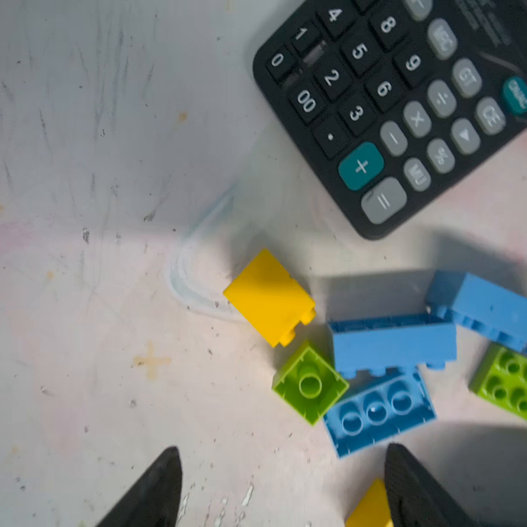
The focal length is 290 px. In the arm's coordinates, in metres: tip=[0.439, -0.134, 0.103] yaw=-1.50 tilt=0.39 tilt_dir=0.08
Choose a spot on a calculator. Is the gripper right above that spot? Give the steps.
Calculator: at (442, 91)
Going straight down, the gripper lands at: (280, 369)
Offset right in the picture: about 0.079 m
Offset up in the picture: about 0.136 m
Picture right, in the arm's axes = (cos(yaw), sin(yaw)) = (cos(-1.50), sin(-1.50)) = (0.071, -0.997)
Picture up, in the arm's axes = (-sin(yaw), cos(yaw)) = (0.997, 0.071)
Move = offset right * picture right + offset up * picture up = 0.079 * (0.071, -0.997) + 0.136 * (0.997, 0.071) = (0.141, -0.069) m
Target = tip + move = (0.439, -0.134) + (0.141, -0.069) = (0.580, -0.203) m
Distance to move = sqrt(0.141^2 + (-0.069)^2) = 0.157 m
Lined up (within 0.02 m)? 0.157 >= 0.02, so no
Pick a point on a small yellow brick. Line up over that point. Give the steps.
Small yellow brick: at (268, 297)
Going straight down, the gripper lands at: (280, 369)
Offset right in the picture: about -0.006 m
Offset up in the picture: about 0.042 m
Picture right, in the arm's axes = (cos(yaw), sin(yaw)) = (cos(-1.50), sin(-1.50)) = (0.071, -0.997)
Picture up, in the arm's axes = (-sin(yaw), cos(yaw)) = (0.997, 0.071)
Move = offset right * picture right + offset up * picture up = -0.006 * (0.071, -0.997) + 0.042 * (0.997, 0.071) = (0.041, 0.009) m
Target = tip + move = (0.439, -0.134) + (0.041, 0.009) = (0.480, -0.125) m
Distance to move = sqrt(0.041^2 + 0.009^2) = 0.042 m
Already lined up (within 0.02 m)? 0.042 >= 0.02, so no
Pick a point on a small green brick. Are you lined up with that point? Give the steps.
Small green brick: at (310, 383)
Going straight down, the gripper lands at: (280, 369)
Offset right in the picture: about 0.018 m
Offset up in the picture: about -0.007 m
Picture right, in the arm's axes = (cos(yaw), sin(yaw)) = (cos(-1.50), sin(-1.50)) = (0.071, -0.997)
Picture up, in the arm's axes = (-sin(yaw), cos(yaw)) = (0.997, 0.071)
Move = offset right * picture right + offset up * picture up = 0.018 * (0.071, -0.997) + (-0.007) * (0.997, 0.071) = (-0.006, -0.018) m
Target = tip + move = (0.439, -0.134) + (-0.006, -0.018) = (0.433, -0.152) m
Distance to move = sqrt((-0.006)^2 + (-0.018)^2) = 0.019 m
Lined up (within 0.02 m)? 0.019 < 0.02, so yes
